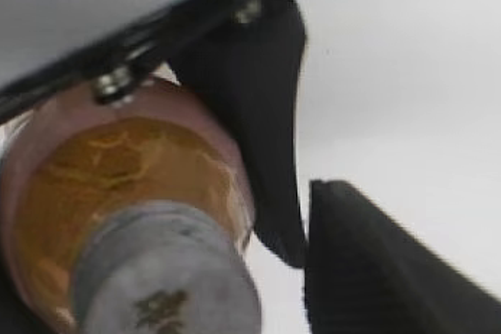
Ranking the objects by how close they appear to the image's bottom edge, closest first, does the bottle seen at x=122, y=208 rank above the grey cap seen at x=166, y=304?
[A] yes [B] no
B
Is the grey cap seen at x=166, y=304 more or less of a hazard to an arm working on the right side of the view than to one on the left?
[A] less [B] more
A
